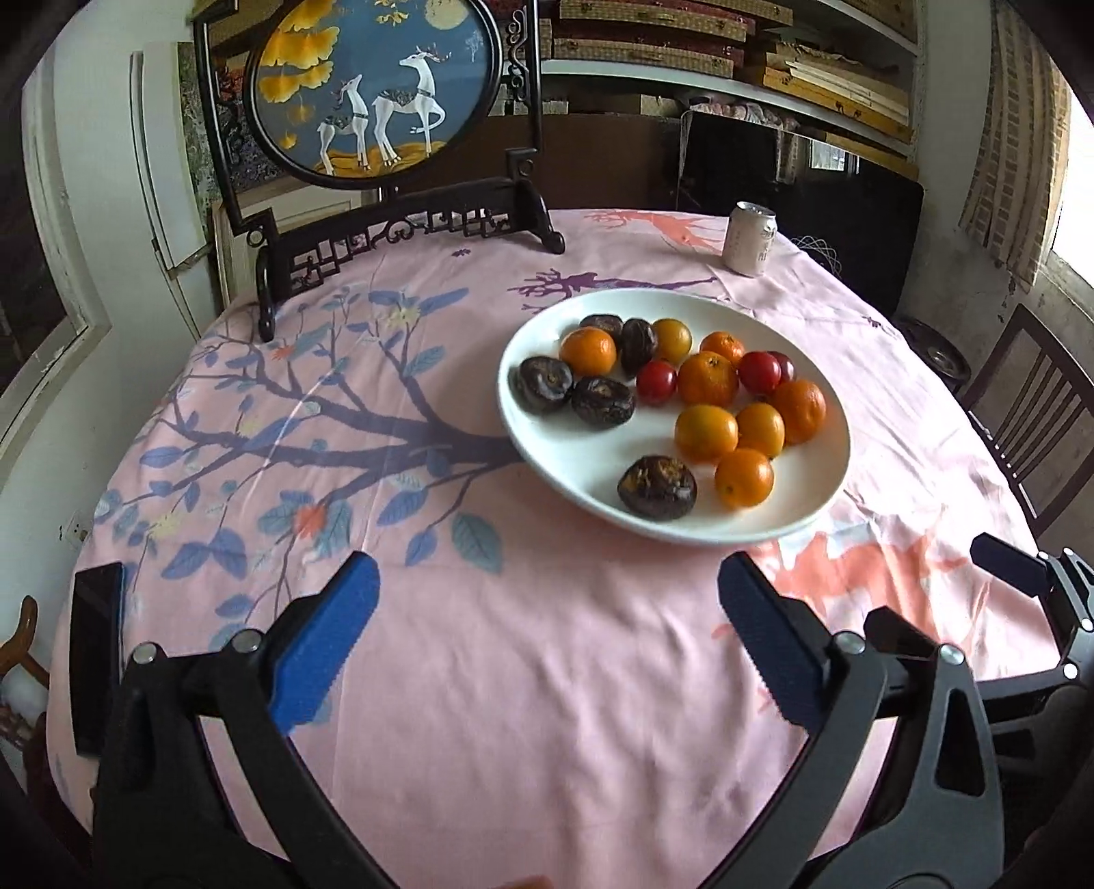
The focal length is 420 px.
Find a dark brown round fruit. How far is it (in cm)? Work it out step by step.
Position in the image: (658, 489)
Edges: (633, 463), (685, 514)
Apparent size = √((685 − 633)² + (514 − 463)²) = 73 px
Physical size ≈ 4.1 cm
Depth = focal length × physical size / apparent size = 420 × 4.1 / 73 = 23.6 cm
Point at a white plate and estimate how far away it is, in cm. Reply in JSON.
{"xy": [582, 461], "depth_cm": 25.9}
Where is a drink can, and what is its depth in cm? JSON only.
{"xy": [750, 236], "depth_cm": 44.1}
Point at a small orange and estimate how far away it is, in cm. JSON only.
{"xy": [742, 476], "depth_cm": 21.8}
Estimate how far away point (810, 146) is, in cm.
86.1
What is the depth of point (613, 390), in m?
0.276
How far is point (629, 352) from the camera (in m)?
0.303
